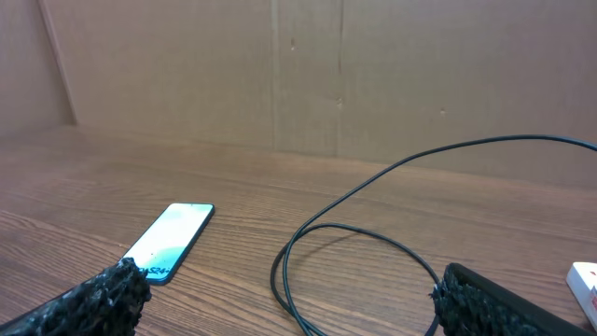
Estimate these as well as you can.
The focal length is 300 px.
Question: How far sideways must you move the gripper to be aligned with the phone? I need it in centimetres. A rough figure will do.
Answer: 17 cm left

